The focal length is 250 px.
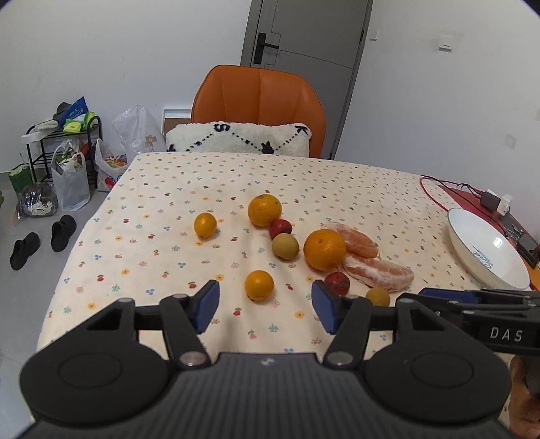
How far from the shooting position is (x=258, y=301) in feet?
0.68

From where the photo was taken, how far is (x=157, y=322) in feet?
0.30

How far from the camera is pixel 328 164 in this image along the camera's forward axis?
503mm

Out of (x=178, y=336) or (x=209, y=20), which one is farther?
(x=209, y=20)

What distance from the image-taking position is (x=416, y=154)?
117.2 centimetres

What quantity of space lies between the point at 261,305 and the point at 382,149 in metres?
1.57

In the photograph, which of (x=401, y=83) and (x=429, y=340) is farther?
(x=401, y=83)

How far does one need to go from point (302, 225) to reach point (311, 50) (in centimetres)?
173.7

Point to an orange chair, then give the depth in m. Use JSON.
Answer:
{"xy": [260, 98], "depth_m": 0.830}

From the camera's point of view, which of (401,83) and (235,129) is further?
(401,83)

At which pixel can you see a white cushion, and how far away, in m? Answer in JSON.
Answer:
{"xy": [236, 138], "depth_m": 0.718}

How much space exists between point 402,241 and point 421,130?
3.809ft

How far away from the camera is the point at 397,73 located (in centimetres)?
120.2

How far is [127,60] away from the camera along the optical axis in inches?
48.87

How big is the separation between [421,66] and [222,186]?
1423mm

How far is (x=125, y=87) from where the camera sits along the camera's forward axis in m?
1.36

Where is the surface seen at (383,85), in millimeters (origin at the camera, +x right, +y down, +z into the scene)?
(780, -941, 1359)

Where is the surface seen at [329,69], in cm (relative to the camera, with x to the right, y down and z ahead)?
(46.9, -117.6, 158.3)

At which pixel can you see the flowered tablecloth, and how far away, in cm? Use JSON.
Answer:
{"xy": [169, 189], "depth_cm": 32.5}

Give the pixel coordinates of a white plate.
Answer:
(486, 250)

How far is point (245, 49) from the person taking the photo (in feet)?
4.58
